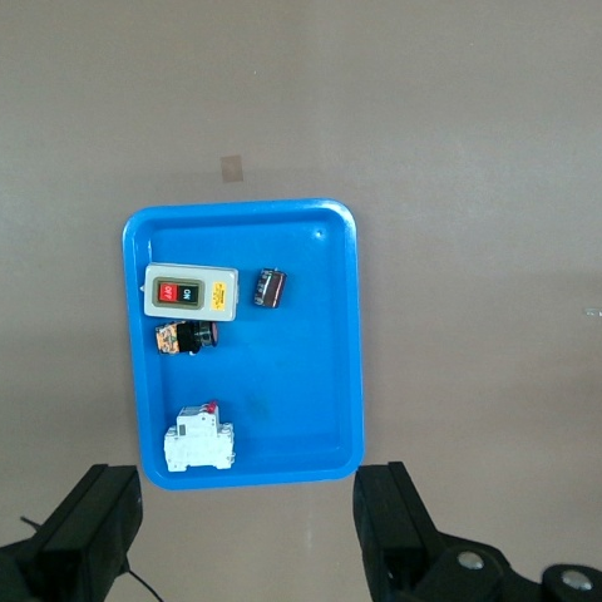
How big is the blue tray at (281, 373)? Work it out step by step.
Actual span ≈ 32.8 cm
Edges: (237, 204), (253, 484)
Apparent span = √((253 - 237)² + (484 - 204)²) = 280 px
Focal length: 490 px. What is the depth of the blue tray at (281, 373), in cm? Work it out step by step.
Depth = focal length × actual span / apparent span = 490 × 32.8 / 280 = 57.4 cm
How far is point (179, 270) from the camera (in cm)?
52.5
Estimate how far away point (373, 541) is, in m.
0.15
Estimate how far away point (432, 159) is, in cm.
57.1
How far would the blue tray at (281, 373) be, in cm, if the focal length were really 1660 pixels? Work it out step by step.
Depth = focal length × actual span / apparent span = 1660 × 32.8 / 280 = 194.5 cm
